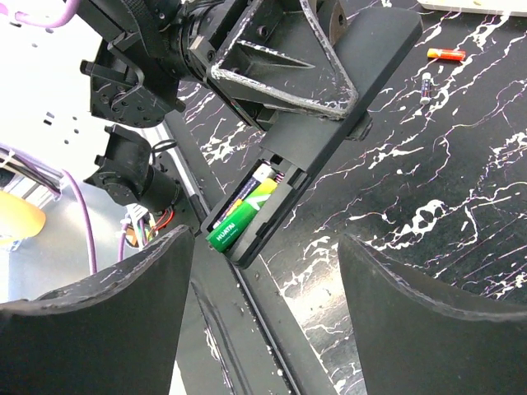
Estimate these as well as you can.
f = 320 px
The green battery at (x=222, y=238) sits 0.02m from the gripper's fingertips.
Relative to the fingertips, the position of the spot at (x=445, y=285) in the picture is lower.
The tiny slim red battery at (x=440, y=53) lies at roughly 0.40m from the camera.
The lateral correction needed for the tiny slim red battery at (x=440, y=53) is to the right.
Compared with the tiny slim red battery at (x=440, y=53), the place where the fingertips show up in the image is lower.
